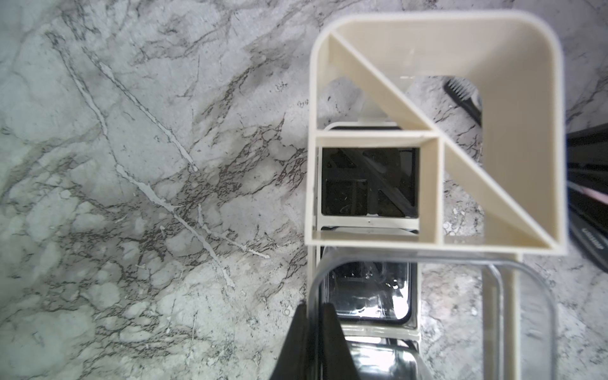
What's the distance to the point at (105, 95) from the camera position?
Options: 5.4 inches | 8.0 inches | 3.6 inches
8.0 inches

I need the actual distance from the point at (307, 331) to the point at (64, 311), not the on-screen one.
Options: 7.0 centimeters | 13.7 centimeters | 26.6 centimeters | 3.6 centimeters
26.6 centimeters

